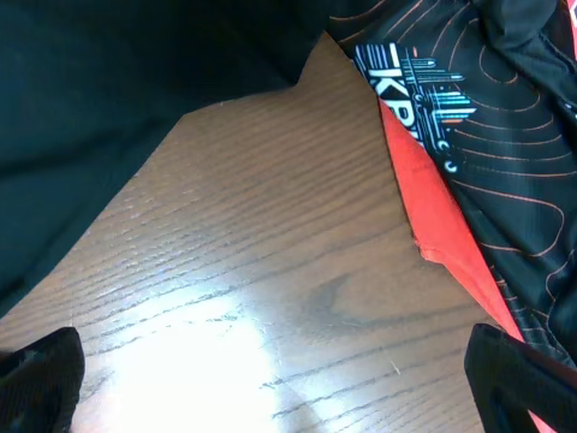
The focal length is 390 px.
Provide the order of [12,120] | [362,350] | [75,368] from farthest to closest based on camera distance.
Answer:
[362,350]
[12,120]
[75,368]

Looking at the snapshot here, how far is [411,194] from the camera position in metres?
0.240

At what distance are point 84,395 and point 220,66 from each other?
0.704 ft

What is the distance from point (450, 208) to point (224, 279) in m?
0.142

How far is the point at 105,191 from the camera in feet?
0.724

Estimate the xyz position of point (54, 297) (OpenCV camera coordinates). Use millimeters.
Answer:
(-139, 48, 224)

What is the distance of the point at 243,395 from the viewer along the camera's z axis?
0.817 ft

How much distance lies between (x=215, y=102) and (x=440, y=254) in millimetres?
163

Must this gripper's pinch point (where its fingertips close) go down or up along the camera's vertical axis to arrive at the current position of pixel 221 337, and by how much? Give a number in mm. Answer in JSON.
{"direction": "down", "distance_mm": 41}

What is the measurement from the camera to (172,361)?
0.786 feet

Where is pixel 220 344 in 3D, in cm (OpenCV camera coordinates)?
(-4.3, 8.0, 24.3)

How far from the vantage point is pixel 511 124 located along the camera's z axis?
20.7cm

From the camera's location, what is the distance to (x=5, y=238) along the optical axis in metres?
0.215

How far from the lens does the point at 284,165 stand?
0.234 metres

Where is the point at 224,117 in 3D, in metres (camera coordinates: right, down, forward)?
(-0.038, -0.058, 0.225)

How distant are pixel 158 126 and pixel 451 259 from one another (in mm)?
192

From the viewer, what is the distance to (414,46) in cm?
20.8

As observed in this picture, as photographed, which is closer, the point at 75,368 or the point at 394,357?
the point at 75,368

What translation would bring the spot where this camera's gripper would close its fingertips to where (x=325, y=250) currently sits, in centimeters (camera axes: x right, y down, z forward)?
(2.7, -1.3, 15.0)

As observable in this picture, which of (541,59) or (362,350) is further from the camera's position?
(362,350)

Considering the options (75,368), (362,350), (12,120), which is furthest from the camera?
(362,350)

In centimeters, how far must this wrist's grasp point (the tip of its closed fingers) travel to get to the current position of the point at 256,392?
17.5

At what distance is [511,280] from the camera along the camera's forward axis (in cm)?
23.1

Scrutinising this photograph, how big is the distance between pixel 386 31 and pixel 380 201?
9.6cm

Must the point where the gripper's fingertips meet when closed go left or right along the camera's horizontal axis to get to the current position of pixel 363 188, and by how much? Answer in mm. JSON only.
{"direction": "right", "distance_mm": 51}

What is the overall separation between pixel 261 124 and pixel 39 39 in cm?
12.8

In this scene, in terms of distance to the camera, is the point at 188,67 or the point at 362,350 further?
the point at 362,350
